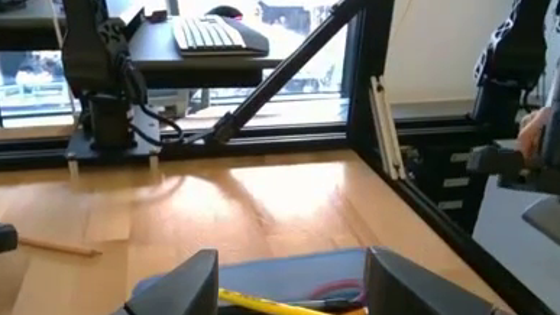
camera depth of point (502, 88):
74.5 cm
camera depth of point (264, 289):
40.0 cm
camera depth of point (246, 48):
98.0 cm
